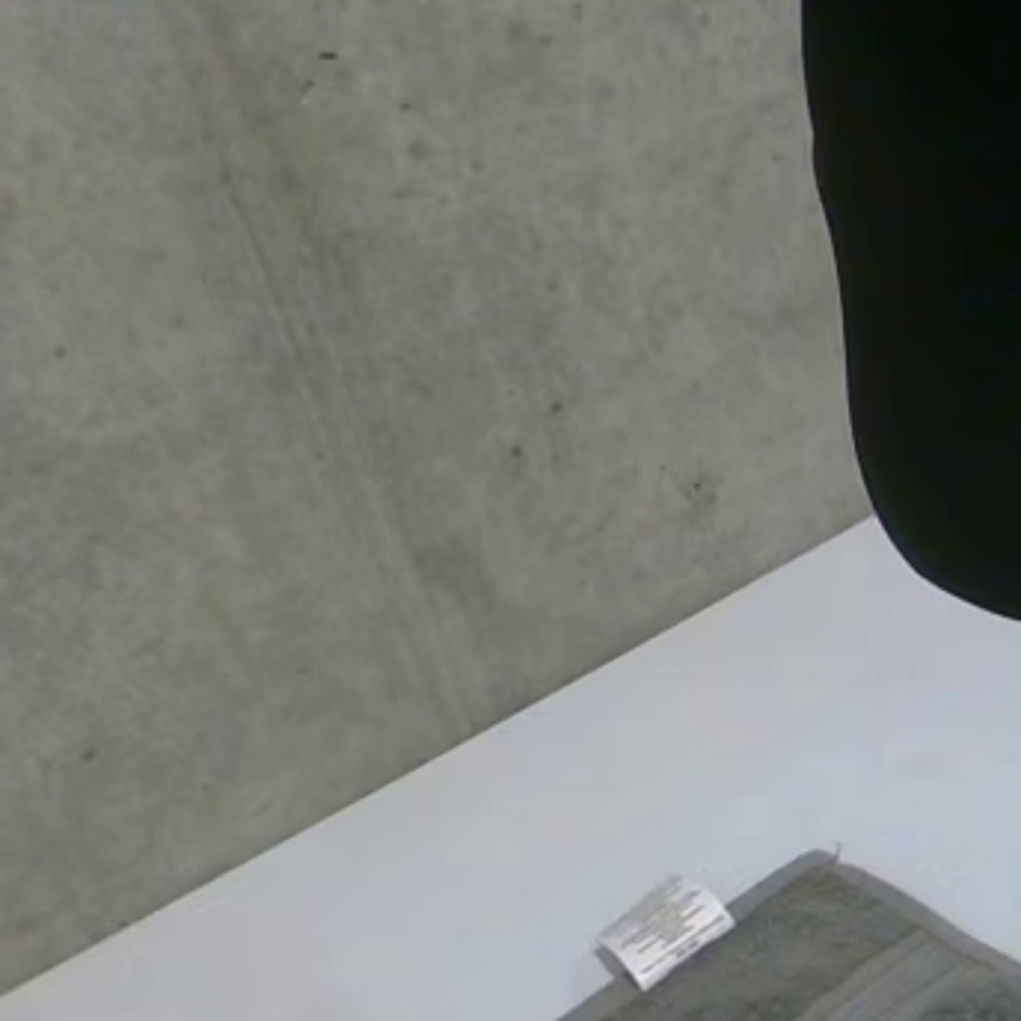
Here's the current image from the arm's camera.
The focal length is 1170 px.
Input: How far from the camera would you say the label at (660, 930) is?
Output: Roughly 45.2 cm.
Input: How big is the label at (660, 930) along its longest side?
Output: Around 4.9 cm long.
